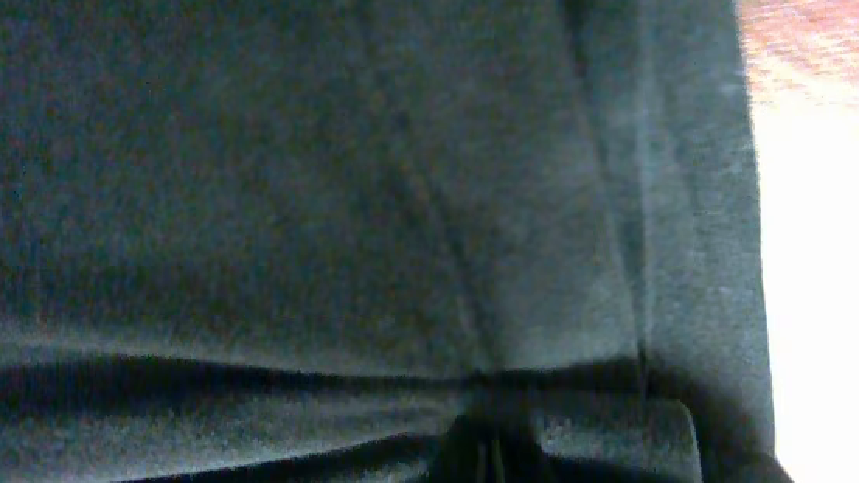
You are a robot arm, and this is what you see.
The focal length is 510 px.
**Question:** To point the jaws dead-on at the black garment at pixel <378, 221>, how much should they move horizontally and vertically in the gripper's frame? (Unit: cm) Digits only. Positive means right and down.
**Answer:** [-2.2, -3.4]

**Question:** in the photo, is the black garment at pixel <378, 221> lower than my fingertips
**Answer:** no

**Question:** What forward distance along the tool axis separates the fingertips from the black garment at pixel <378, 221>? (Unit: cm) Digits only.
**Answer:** 2.1

